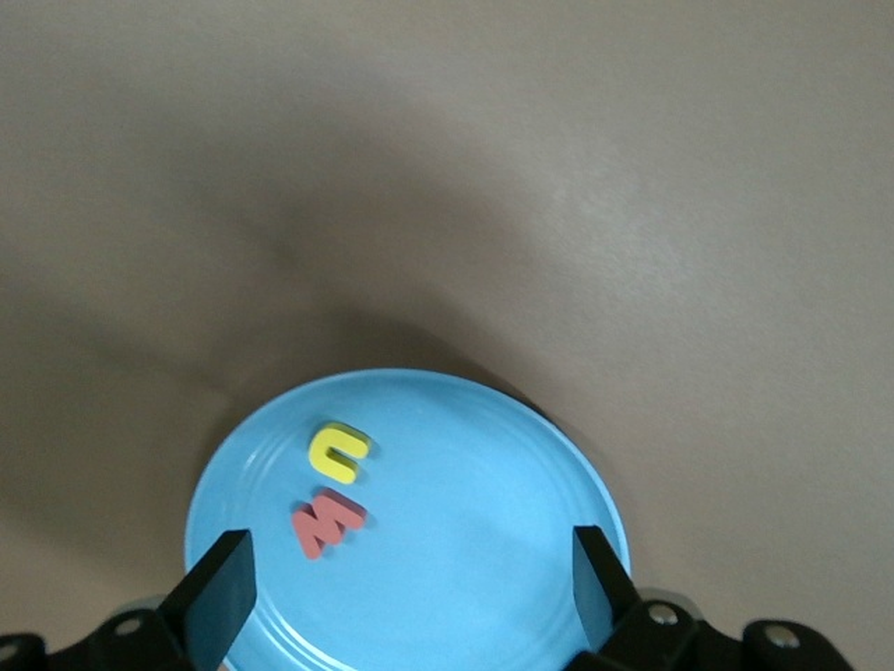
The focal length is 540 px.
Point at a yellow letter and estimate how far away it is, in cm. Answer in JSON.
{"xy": [338, 452], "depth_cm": 24.5}
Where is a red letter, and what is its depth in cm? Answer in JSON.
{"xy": [327, 523], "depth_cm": 24.8}
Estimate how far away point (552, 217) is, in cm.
21.9
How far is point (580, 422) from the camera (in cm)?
23.8
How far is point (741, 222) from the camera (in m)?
0.21
